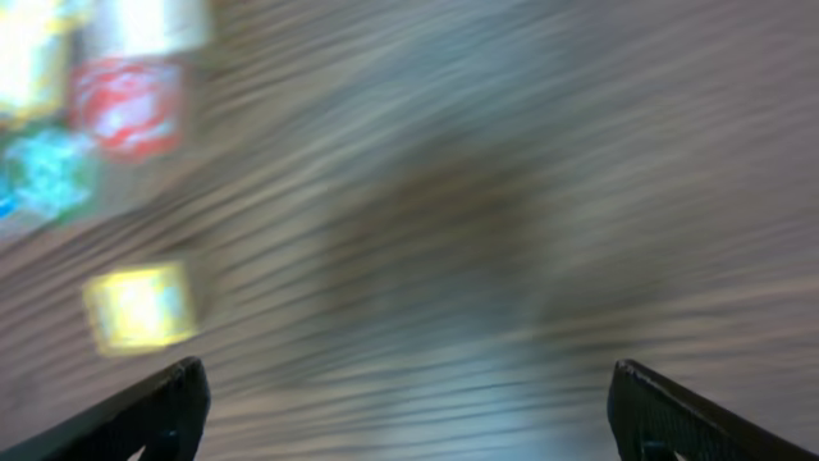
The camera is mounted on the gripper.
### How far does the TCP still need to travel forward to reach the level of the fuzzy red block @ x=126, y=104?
I'd say 70 millimetres.

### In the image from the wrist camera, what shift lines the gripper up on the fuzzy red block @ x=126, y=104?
You'd go 94 millimetres to the left and 52 millimetres up.

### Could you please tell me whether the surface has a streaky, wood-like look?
Yes, it does.

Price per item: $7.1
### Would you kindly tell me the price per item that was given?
The price per item is $7.1.

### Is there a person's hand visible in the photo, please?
No, there is no person's hand visible in the photo.

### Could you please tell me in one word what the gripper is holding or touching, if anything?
Nothing

